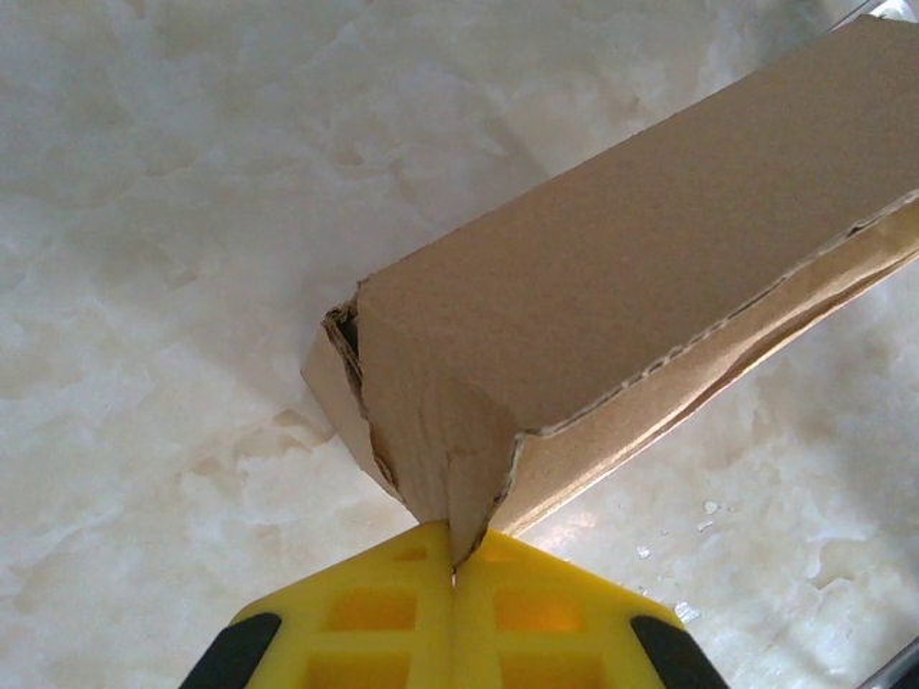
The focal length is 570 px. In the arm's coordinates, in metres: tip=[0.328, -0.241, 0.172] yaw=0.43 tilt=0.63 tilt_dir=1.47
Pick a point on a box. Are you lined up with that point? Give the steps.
Box: at (632, 274)
Spot straight below the gripper: (327, 454)
Gap right in the image: about 0.019 m
Gap up in the image: about 0.044 m
Image right, in the arm's axes = (cos(yaw), sin(yaw)) = (cos(0.43), sin(0.43)) = (0.909, 0.417)
Image up, in the arm's axes = (-sin(yaw), cos(yaw)) = (-0.417, 0.909)
Move = gap right * image right + gap up * image up = 0.019 * (0.909, 0.417) + 0.044 * (-0.417, 0.909) = (-0.001, 0.048) m
Goal = tip + move = (0.328, -0.241) + (-0.001, 0.048) = (0.327, -0.193) m
Distance to move = sqrt((-0.001)^2 + 0.048^2) = 0.048 m
Lined up (within 0.02 m)? 0.048 >= 0.02, so no
